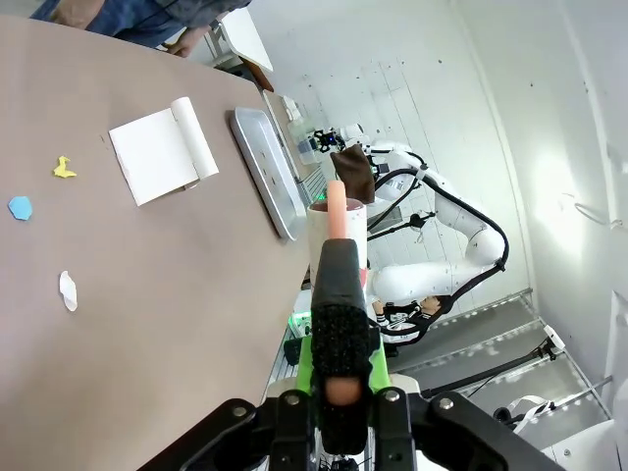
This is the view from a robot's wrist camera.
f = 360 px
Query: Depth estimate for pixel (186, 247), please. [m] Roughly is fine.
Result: Pixel (186, 247) sits about 0.47 m away.
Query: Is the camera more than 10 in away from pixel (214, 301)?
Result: yes
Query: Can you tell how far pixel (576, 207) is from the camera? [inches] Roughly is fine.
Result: About 89 in from the camera.
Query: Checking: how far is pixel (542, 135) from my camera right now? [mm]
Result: Estimated at 2482 mm.
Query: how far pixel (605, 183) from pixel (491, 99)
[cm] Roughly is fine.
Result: approx 186 cm
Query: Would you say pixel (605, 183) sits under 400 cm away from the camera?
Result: yes
